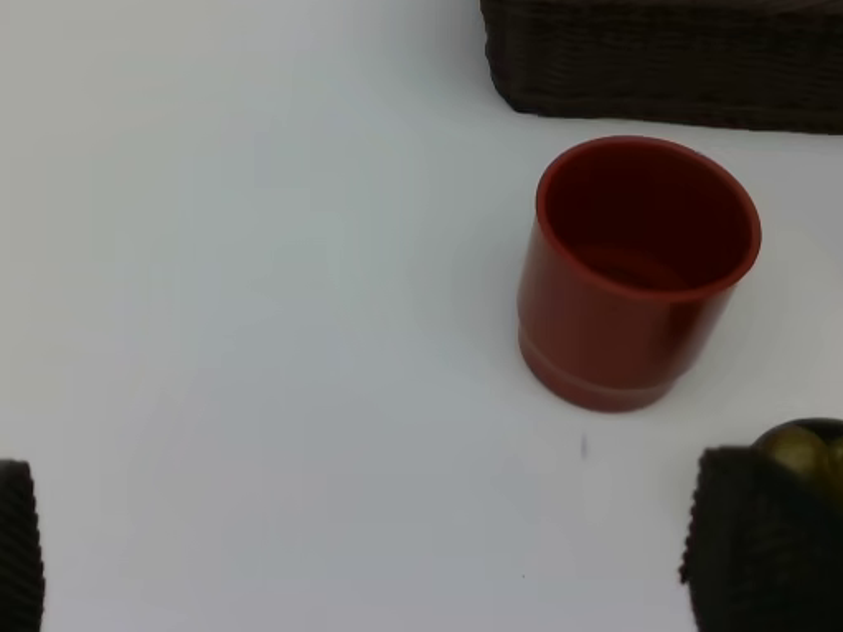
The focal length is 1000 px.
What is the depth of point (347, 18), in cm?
56.7
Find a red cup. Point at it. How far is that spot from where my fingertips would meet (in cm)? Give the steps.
Where the fingertips would meet: at (363, 486), depth ≈ 12.4 cm
Red cup: at (644, 245), depth ≈ 42.7 cm
Ahead = object depth - fingertip depth = 42.7 - 12.4 = 30.3 cm
Right of the fingertips ≈ 12.8 cm
Down from the fingertips ≈ -2.9 cm
Total distance = √(ahead² + right² + down²) = √(30.3² + 12.8² + (-2.9)²) = 33.0 cm
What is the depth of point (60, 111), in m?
0.511
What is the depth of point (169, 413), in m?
0.403
